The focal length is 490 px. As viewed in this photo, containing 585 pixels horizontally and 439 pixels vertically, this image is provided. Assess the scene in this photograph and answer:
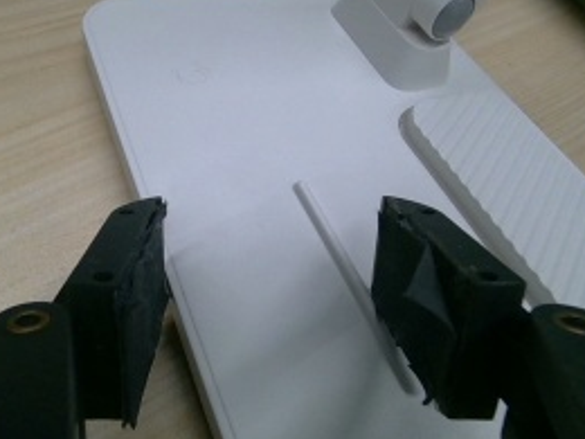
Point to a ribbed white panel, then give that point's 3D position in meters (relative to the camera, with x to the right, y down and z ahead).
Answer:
(545, 248), at (0.056, 0.006, 0.117)

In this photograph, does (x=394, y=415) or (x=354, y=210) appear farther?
(x=354, y=210)

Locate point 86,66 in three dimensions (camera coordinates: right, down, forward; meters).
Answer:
(-0.068, -0.051, 0.153)

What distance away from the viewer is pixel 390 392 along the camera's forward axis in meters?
0.09

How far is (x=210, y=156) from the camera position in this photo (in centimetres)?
11.6

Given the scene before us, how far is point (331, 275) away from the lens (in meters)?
0.10

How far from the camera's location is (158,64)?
0.461 ft

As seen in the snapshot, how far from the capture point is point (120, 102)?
129 millimetres

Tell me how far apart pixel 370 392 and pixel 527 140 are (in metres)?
0.10

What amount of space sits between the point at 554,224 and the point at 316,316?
0.216 ft

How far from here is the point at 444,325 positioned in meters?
0.08

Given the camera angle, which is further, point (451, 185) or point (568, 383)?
point (451, 185)

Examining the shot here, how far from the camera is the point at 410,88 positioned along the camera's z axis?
16.1 centimetres

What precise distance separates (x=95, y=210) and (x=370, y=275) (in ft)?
0.23

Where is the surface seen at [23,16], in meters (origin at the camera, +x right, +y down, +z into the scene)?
(-0.095, -0.072, 0.159)

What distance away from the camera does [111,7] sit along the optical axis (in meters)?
0.15

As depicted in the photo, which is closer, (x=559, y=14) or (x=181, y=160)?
(x=181, y=160)

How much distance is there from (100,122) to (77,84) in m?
0.02
